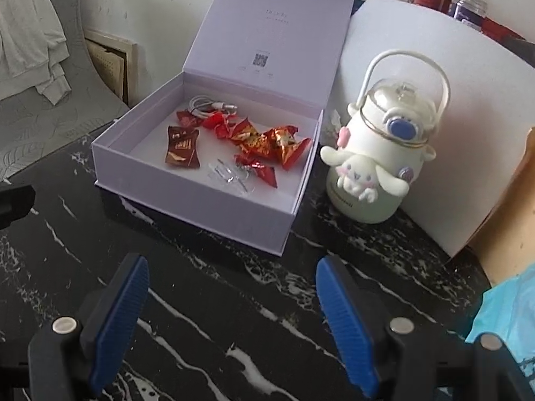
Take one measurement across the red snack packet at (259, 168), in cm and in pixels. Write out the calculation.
Actual span ≈ 5.7 cm
Opposite edges: (237, 154), (276, 179)
Apparent span = sqrt((276 - 237)^2 + (179 - 154)^2) = 46 px
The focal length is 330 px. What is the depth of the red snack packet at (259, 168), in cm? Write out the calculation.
Depth = focal length * actual span / apparent span = 330 * 5.7 / 46 = 40.9 cm
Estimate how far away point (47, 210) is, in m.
0.32
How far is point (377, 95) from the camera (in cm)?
30.4
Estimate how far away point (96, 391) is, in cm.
6.1
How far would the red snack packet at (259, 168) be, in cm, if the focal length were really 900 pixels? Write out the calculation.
Depth = focal length * actual span / apparent span = 900 * 5.7 / 46 = 111.5 cm
